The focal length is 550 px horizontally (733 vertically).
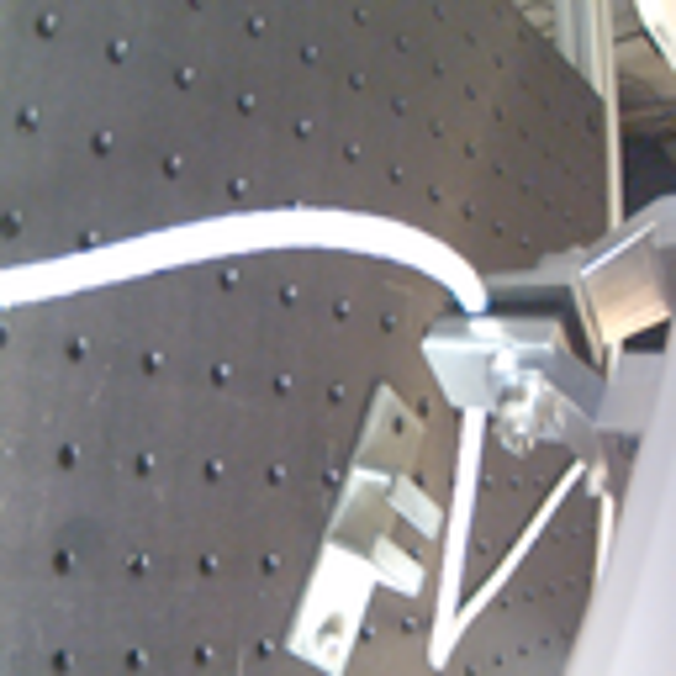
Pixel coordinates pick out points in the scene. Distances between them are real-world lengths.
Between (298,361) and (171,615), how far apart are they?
8.1 centimetres

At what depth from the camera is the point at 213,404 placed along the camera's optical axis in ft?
0.596

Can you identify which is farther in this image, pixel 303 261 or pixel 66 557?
pixel 303 261

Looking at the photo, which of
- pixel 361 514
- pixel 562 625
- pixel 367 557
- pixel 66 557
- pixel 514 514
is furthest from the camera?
pixel 562 625

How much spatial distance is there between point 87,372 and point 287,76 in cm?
11.0

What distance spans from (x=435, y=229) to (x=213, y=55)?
0.379 feet

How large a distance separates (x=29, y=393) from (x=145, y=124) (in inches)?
2.91

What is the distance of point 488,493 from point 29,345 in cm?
21.3

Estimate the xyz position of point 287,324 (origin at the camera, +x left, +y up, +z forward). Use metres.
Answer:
(0.016, 0.003, 0.200)

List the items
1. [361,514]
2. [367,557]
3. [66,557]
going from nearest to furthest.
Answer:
1. [66,557]
2. [367,557]
3. [361,514]

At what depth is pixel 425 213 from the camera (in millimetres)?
244

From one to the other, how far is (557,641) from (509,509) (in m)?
0.094

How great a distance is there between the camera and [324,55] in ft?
0.699

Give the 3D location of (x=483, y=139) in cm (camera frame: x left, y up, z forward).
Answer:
(-7.7, 7.6, 27.2)

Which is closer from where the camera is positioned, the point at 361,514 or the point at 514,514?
the point at 361,514

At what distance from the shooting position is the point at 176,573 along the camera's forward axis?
6.73 inches

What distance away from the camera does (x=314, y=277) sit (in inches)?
8.15

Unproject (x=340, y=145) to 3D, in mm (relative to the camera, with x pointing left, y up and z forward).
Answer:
(-3, 57, 216)

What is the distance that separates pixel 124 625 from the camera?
0.523 ft

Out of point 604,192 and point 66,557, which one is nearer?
point 66,557

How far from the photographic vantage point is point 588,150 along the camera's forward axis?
34.3 centimetres

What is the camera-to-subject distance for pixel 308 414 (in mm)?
204

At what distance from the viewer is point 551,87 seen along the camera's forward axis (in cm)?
31.7
